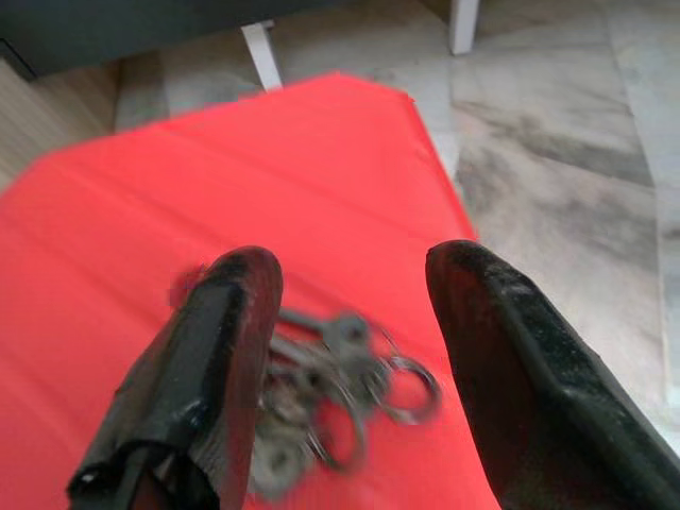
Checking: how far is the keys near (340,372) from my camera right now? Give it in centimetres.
I'd estimate 15.8 cm.
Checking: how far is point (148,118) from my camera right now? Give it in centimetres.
I'd estimate 95.2 cm.
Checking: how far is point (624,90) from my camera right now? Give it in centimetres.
I'd estimate 79.5 cm.
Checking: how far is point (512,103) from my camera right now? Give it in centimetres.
I'd estimate 82.0 cm.
